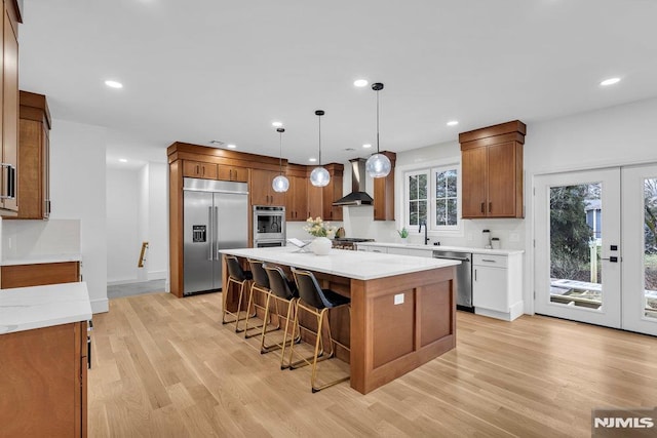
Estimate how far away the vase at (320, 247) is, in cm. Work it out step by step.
Edges: (308, 245), (332, 245)
Real size ≈ 28.2 cm
Size in the image = 332 - 308 = 24 px
Focal length ≈ 320 px
Depth = focal length · real size / size in the image = 320 · 28.2 / 24 = 376.0 cm
